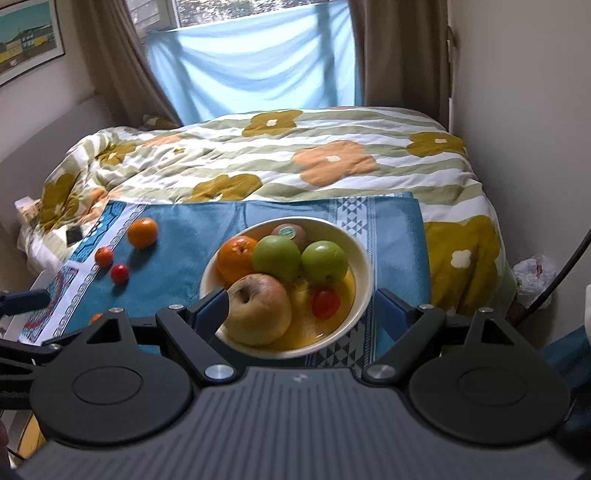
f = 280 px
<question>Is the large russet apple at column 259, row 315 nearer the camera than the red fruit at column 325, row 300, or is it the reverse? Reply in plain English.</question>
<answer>In this photo, of the large russet apple at column 259, row 315 and the red fruit at column 325, row 300, the one closer to the camera is the large russet apple.</answer>
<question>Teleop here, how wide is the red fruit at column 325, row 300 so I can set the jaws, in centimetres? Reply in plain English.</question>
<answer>The breadth of the red fruit at column 325, row 300 is about 3.0 cm.</answer>
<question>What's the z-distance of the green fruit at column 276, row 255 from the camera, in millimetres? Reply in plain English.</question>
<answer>Seen from the camera, the green fruit at column 276, row 255 lies at a depth of 290 mm.</answer>
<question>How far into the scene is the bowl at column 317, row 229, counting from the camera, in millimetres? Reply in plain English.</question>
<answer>The distance from the camera to the bowl at column 317, row 229 is 369 mm.</answer>
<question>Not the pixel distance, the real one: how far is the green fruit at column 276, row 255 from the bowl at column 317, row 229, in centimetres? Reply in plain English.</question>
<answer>In the real scene, the green fruit at column 276, row 255 and the bowl at column 317, row 229 are separated by 9.7 cm, point to point.</answer>
